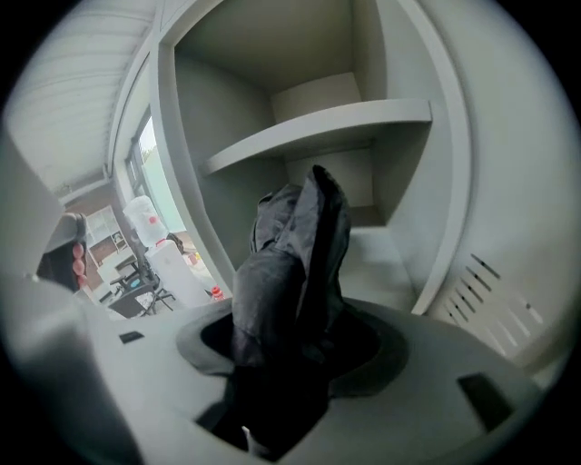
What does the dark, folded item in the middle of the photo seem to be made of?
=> It seems to be made of fabric.
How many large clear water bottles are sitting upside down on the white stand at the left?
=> One bottle
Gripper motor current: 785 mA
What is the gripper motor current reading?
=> The gripper motor current is 785 mA.
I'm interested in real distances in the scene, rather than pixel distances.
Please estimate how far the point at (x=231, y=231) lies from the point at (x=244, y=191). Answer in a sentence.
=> The vector from the point at (x=231, y=231) to the point at (x=244, y=191) has a length of 8.9 cm.
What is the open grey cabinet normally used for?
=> Storing things
